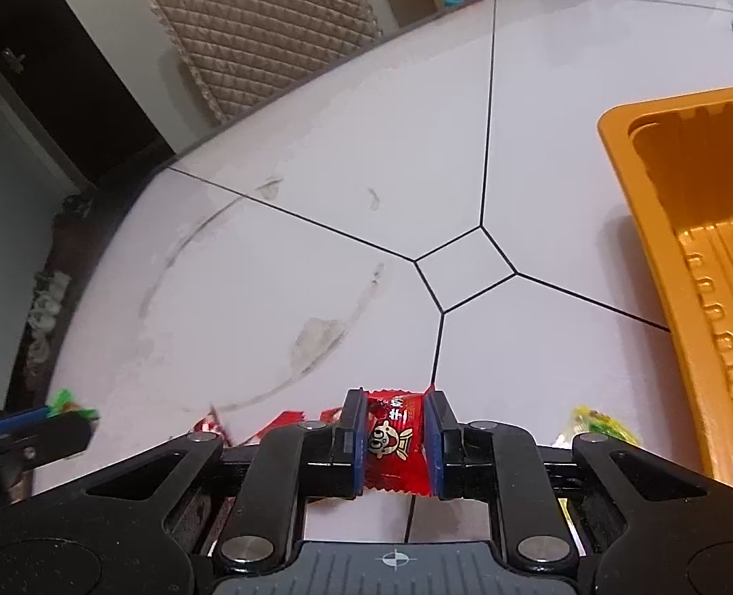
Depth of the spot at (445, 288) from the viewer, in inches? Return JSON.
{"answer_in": 10.8}
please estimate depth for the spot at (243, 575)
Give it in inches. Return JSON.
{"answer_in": 2.2}
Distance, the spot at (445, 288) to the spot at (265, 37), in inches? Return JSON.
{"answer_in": 37.8}
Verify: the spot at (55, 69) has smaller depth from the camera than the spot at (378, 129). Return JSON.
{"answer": false}
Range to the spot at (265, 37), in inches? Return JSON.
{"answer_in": 39.4}
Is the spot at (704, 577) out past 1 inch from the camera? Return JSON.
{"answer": true}
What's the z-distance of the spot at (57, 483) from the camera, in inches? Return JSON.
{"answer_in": 12.3}
